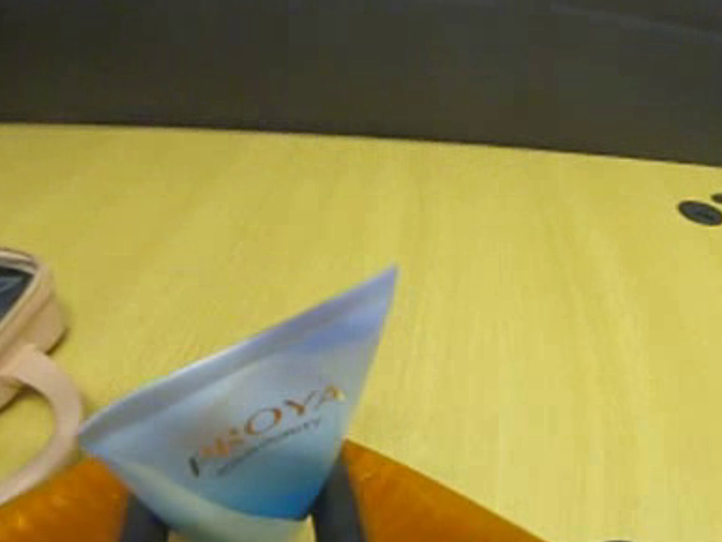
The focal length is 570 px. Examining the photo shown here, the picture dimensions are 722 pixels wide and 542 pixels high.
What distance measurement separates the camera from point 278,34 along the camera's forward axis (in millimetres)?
550

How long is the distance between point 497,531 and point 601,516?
0.742ft

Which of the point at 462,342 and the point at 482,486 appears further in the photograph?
the point at 462,342

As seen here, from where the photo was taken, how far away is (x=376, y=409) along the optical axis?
33.8cm

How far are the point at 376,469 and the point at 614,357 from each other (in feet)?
1.03

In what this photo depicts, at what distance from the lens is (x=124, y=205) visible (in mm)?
513

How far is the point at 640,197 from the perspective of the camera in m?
0.58

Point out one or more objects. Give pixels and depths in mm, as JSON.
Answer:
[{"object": "pale blue tube", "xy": [257, 426], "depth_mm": 102}]

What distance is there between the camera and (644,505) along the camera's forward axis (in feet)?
0.90

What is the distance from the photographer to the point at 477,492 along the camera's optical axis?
0.940ft

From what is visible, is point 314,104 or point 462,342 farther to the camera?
point 314,104

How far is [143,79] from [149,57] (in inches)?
1.43

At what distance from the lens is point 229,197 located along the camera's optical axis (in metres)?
0.53

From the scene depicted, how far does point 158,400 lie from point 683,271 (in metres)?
0.53

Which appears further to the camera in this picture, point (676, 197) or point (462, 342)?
point (676, 197)

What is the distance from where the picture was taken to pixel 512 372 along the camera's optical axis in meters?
0.37

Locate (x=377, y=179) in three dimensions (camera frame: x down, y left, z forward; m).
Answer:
(-0.106, -0.019, 0.578)

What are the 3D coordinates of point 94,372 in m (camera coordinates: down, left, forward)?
(0.079, 0.174, 0.344)
